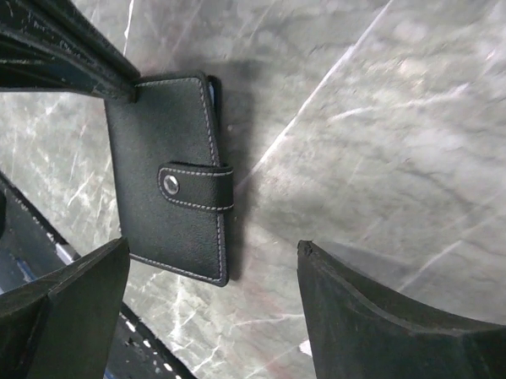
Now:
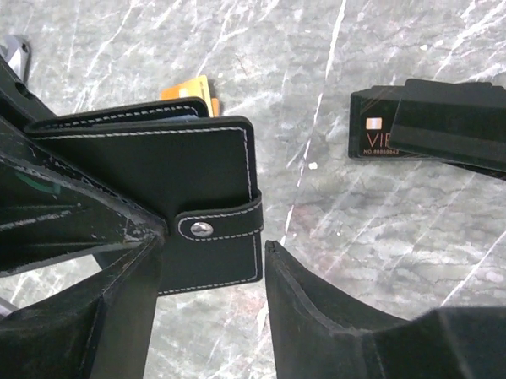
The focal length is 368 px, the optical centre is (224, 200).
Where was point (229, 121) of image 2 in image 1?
moved
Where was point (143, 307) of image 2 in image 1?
on the gripper
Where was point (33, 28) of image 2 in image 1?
out of view
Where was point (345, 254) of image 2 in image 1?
[196, 16]
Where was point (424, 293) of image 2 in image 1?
[290, 74]
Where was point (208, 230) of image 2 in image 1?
moved
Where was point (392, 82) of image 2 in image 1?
out of view
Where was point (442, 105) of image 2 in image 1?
out of view
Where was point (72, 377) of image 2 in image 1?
on the gripper
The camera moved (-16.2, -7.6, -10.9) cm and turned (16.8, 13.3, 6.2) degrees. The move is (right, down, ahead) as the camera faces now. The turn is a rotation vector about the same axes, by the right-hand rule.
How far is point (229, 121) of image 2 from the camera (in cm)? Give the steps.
In image 1: it moved, so can't triangulate
Depth ≈ 12.7 cm
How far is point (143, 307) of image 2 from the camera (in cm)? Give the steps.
In image 1: it moves with the camera, so can't triangulate
Depth ≈ 11.9 cm
